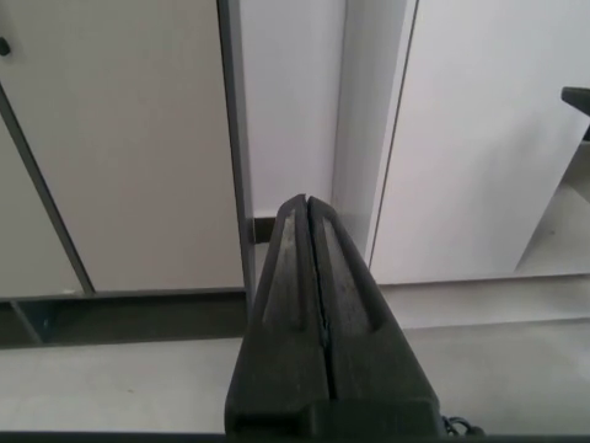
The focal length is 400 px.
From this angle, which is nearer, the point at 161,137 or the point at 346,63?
the point at 161,137

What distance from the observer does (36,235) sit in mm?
408

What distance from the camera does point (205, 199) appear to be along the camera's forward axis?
0.400 meters

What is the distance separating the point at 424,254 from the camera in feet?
1.557

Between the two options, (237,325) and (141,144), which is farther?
(237,325)

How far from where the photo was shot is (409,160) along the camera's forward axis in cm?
39.0

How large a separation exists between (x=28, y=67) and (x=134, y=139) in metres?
0.095

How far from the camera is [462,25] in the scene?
0.316 meters

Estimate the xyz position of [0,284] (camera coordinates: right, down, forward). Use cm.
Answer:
(-34.6, 7.4, 44.9)

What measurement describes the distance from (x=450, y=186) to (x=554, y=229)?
266 millimetres

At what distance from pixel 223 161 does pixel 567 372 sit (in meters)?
0.520

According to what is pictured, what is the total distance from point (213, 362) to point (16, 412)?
24.7 cm

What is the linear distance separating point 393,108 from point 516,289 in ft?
1.309

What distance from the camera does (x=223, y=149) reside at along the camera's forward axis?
14.45 inches

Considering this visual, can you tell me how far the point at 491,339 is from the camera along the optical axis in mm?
572

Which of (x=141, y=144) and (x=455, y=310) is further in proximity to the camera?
(x=455, y=310)

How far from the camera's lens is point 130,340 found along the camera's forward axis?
21.45 inches

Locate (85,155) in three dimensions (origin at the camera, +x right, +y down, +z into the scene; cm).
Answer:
(-19.2, -6.0, 35.7)

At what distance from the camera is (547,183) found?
16.71 inches

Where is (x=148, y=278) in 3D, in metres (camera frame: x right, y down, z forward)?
(-0.174, 0.068, 0.466)

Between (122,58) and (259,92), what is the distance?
0.870 ft
